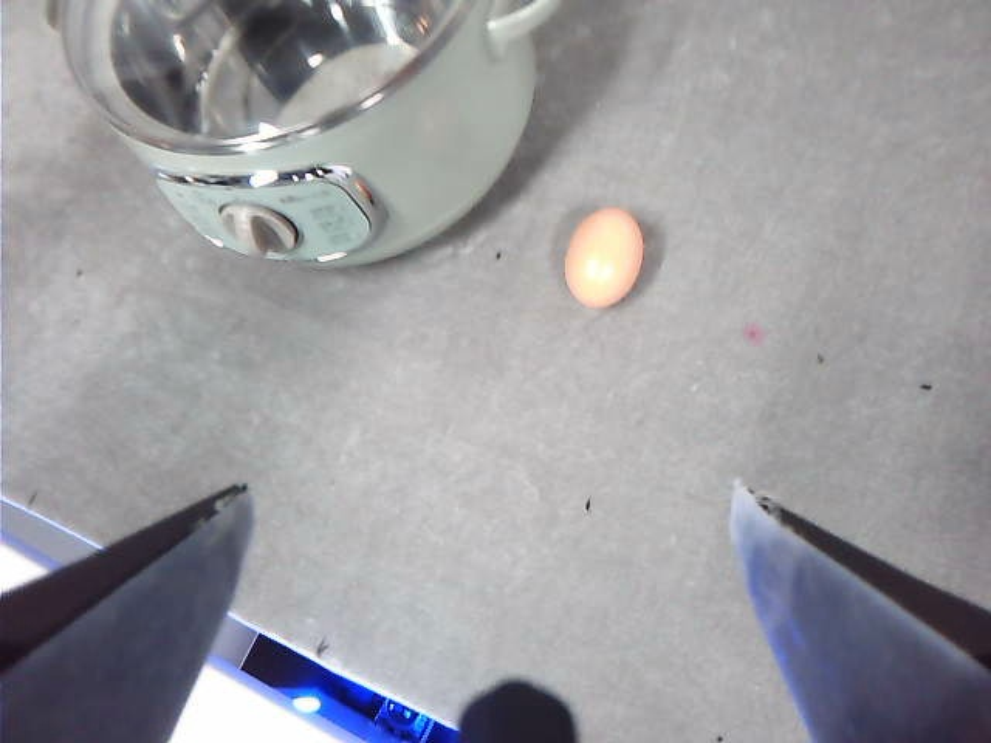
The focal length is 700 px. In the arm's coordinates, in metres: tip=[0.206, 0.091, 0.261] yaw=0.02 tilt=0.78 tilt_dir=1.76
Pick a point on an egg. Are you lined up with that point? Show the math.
Egg: pixel (604, 257)
Spot straight below the gripper: (584, 603)
Error right in the image: about 0.021 m
Error up in the image: about 0.178 m
Image right, in the arm's axes = (cos(yaw), sin(yaw)) = (cos(0.02), sin(0.02)) = (1.000, 0.020)
Image up, in the arm's axes = (-sin(yaw), cos(yaw)) = (-0.020, 1.000)
Move = error right * image right + error up * image up = 0.021 * (1.000, 0.020) + 0.178 * (-0.020, 1.000) = (0.017, 0.178) m
Goal = tip + move = (0.206, 0.091) + (0.017, 0.178) = (0.223, 0.269) m
Length of the move = sqrt(0.017^2 + 0.178^2) = 0.179 m
Lined up (within 0.02 m)? 0.179 >= 0.02, so no
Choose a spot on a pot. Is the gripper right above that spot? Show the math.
Pot: pixel (312, 140)
Spot straight below the gripper: (584, 603)
Error right in the image: about -0.112 m
Error up in the image: about 0.197 m
Image right, in the arm's axes = (cos(yaw), sin(yaw)) = (cos(0.02), sin(0.02)) = (1.000, 0.020)
Image up, in the arm's axes = (-sin(yaw), cos(yaw)) = (-0.020, 1.000)
Move = error right * image right + error up * image up = -0.112 * (1.000, 0.020) + 0.197 * (-0.020, 1.000) = (-0.116, 0.195) m
Goal = tip + move = (0.206, 0.091) + (-0.116, 0.195) = (0.090, 0.286) m
Length of the move = sqrt((-0.116)^2 + 0.195^2) = 0.227 m
Lined up (within 0.02 m)? 0.227 >= 0.02, so no
